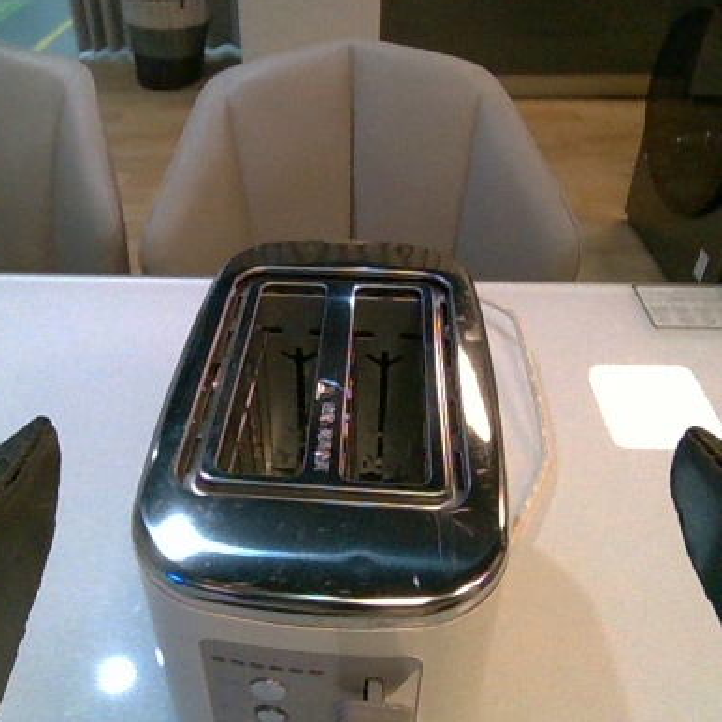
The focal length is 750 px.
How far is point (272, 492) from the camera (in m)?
0.30
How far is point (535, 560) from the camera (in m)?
0.49
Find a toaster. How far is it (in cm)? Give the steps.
Position in the image: (322, 505)
Edge pixels: (141, 482), (504, 482)
Span in pixels = 504 - 141 = 363 px
True span ≈ 15.1 cm
Depth = focal length · true span / span in pixels = 750 · 15.1 / 363 = 31.2 cm
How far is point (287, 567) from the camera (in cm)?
27.6
